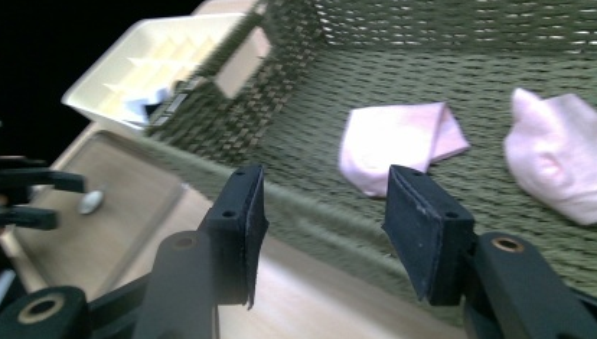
> Which one is more in the foreground, the point at x=576, y=186 or the point at x=467, y=69?
the point at x=576, y=186
> Which one is more in the foreground, the point at x=64, y=165 or the point at x=590, y=172?
the point at x=590, y=172
> Which one is more in the foreground, the point at x=450, y=13 or the point at x=75, y=241?
the point at x=450, y=13
